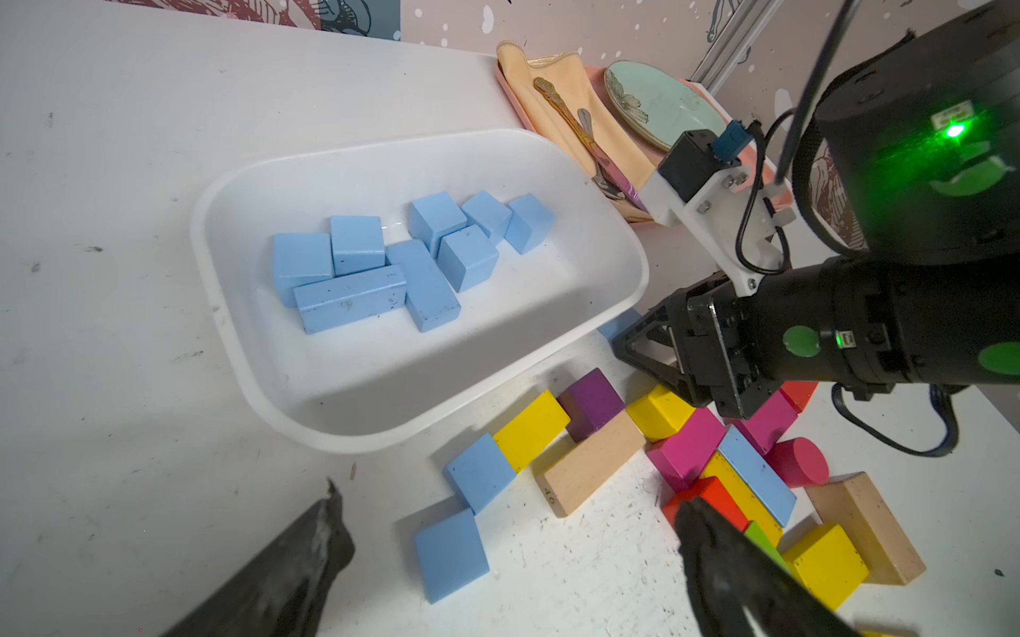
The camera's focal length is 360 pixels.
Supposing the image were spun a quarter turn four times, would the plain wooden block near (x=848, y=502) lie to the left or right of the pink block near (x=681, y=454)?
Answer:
right
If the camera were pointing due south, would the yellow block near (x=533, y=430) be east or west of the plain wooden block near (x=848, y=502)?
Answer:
east
